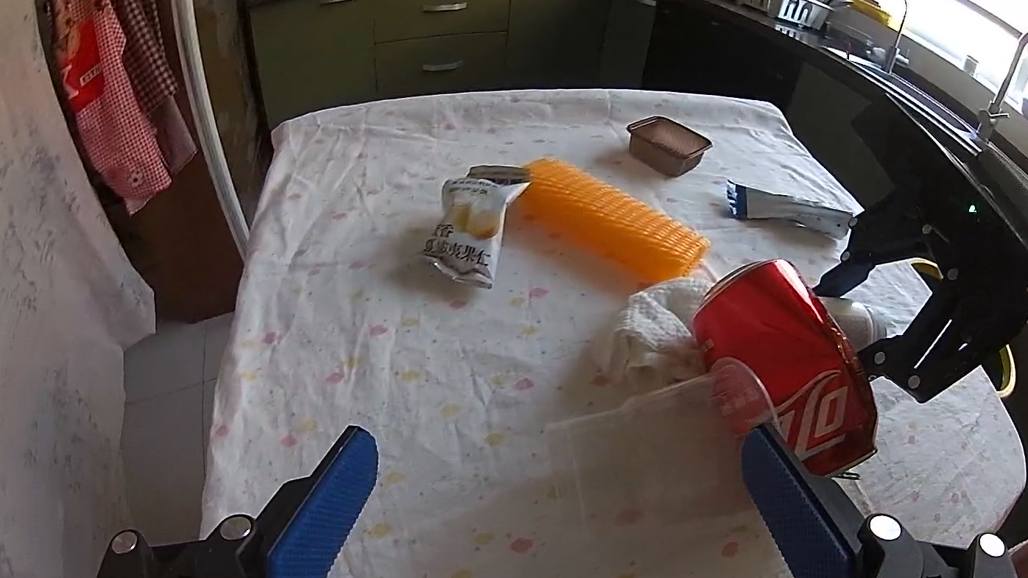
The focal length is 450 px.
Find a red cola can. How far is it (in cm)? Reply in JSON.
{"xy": [760, 316], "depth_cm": 19.9}
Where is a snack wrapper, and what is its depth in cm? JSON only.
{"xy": [461, 247], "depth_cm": 26.7}
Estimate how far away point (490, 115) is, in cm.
41.5
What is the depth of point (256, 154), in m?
1.136
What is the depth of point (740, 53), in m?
1.008
